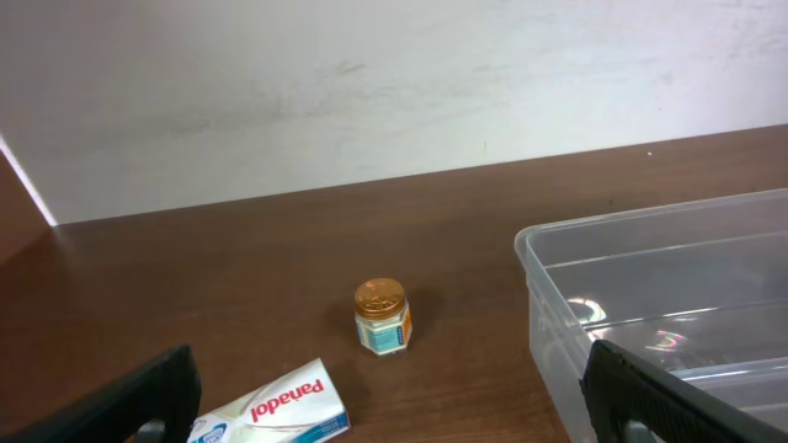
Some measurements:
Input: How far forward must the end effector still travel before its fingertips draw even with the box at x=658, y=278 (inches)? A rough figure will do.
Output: about 7 inches
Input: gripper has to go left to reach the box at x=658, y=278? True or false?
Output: false
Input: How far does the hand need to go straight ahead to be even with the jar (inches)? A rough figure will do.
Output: about 7 inches
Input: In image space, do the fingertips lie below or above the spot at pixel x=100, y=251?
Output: below
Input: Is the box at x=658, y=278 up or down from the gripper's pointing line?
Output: down
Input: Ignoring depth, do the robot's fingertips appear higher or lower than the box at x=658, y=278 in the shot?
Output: lower
